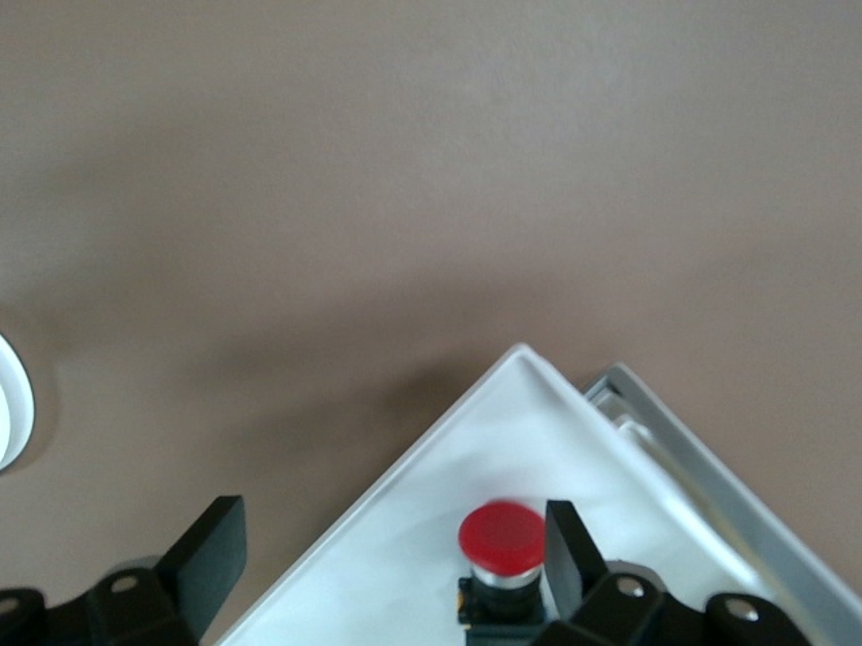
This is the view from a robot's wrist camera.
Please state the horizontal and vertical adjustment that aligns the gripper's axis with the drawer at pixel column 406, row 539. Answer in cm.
Left by 0.3 cm, then down by 6.0 cm.
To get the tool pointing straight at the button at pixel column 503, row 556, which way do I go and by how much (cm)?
Right by 4.2 cm, then down by 5.0 cm.
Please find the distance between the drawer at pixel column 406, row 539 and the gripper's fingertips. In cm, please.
About 11.1 cm.
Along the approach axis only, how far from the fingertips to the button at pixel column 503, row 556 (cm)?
About 6.0 cm.
